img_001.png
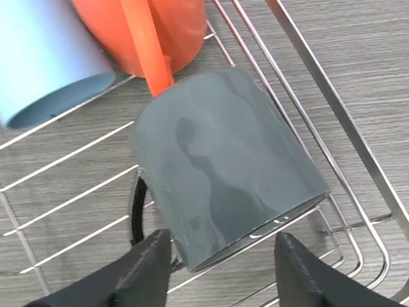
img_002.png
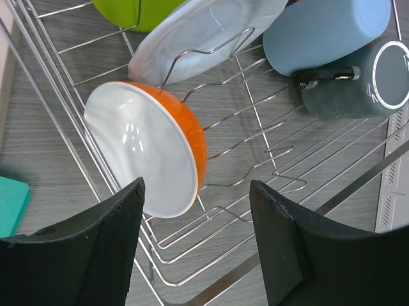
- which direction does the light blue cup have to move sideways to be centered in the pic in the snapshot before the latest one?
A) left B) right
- B
